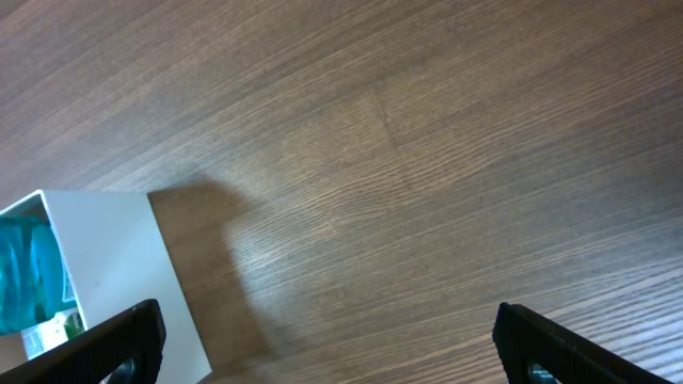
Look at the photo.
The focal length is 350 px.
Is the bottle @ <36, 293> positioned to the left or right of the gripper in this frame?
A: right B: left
B
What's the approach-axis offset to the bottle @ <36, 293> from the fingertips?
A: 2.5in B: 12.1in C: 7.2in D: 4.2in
D
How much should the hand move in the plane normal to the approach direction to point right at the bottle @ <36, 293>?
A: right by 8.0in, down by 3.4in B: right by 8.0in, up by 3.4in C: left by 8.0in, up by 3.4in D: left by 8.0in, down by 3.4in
D
